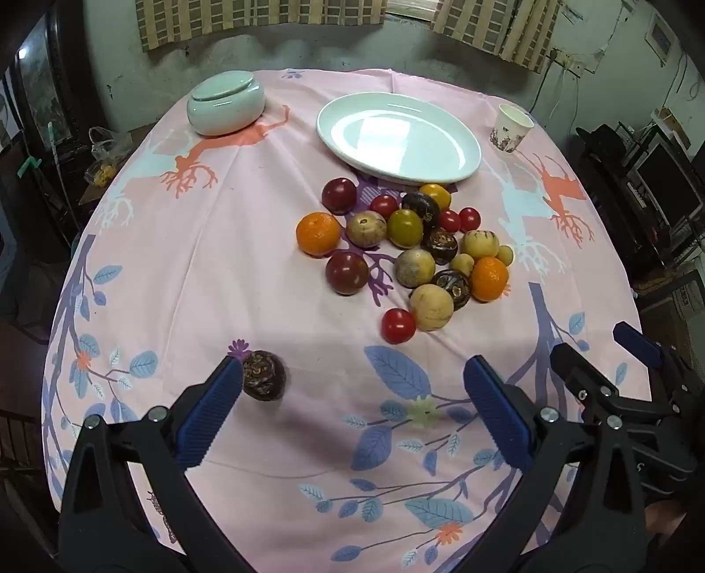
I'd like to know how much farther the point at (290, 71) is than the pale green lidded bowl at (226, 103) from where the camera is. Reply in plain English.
With the pale green lidded bowl at (226, 103) set to zero depth, the point at (290, 71) sits at 16.2 cm.

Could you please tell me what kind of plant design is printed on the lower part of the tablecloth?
The lower part of the tablecloth is printed with branches bearing blue leaves and small flowers.

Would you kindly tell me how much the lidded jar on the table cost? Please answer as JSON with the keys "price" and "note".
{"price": null, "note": "The photo does not show what the lidded jar cost."}

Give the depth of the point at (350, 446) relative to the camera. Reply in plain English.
The scene depth at the point at (350, 446) is 19.7 cm.

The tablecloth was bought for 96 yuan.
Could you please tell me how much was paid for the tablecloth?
The tablecloth was bought for 96 yuan.

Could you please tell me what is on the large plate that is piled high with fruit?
The large plate is actually empty, as the fruit is lying on the tablecloth beside it.

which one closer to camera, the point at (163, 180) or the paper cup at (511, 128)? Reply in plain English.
Between the point at (163, 180) and the paper cup at (511, 128), the one more in the foreground is the point at (163, 180).

